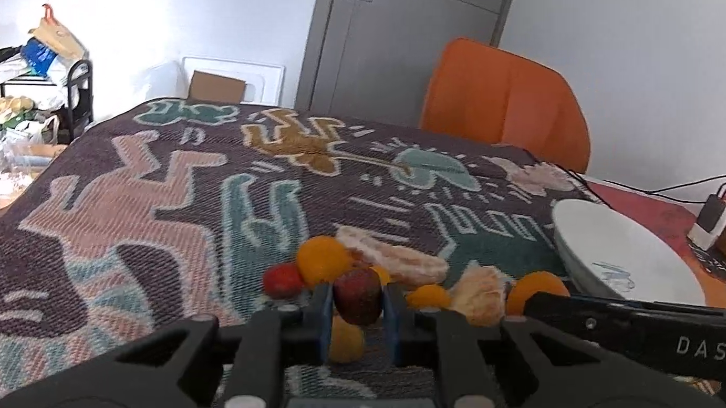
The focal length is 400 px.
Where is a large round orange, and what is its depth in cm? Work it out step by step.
Location: (322, 259)
Endpoints: (300, 273), (343, 245)
Apparent span = sqrt((343 - 300)**2 + (273 - 245)**2) = 51 px
True span ~ 3.2 cm
Distance from the camera = focal length * true span / apparent span = 400 * 3.2 / 51 = 25.1 cm
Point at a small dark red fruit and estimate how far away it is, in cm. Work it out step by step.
Location: (281, 280)
Endpoints: (262, 284), (301, 279)
Apparent span = sqrt((301 - 262)**2 + (284 - 279)**2) = 39 px
True span ~ 2.4 cm
Distance from the camera = focal length * true span / apparent span = 400 * 2.4 / 39 = 24.6 cm
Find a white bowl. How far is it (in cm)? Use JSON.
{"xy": [614, 257], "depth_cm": 36.8}
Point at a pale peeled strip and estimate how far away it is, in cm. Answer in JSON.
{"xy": [410, 266], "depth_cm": 26.6}
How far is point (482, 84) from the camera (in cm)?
82.7
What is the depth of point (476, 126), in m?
0.843
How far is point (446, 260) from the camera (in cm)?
30.8
